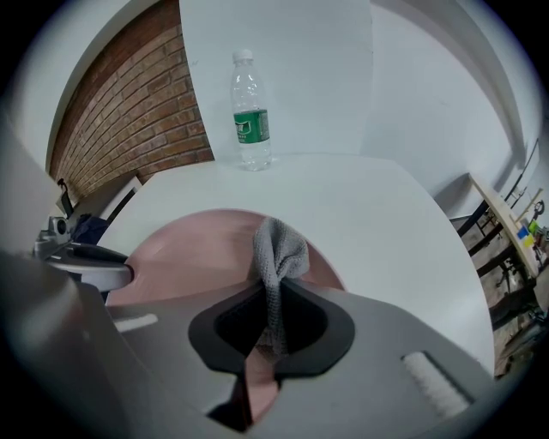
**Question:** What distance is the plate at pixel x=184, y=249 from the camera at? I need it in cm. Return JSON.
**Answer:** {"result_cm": 14.2}

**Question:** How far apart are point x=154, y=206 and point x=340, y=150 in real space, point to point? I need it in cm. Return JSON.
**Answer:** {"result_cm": 47.8}

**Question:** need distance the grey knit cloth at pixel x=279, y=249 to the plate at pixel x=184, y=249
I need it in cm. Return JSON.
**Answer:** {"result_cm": 12.4}

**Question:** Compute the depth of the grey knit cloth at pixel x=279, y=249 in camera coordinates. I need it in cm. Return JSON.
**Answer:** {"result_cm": 10.3}

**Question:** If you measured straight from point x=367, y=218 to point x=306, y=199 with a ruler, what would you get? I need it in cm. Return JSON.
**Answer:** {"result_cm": 9.7}

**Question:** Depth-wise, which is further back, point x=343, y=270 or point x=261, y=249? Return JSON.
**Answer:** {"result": "point x=343, y=270"}

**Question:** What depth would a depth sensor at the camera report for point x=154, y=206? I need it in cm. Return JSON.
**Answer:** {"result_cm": 23.1}

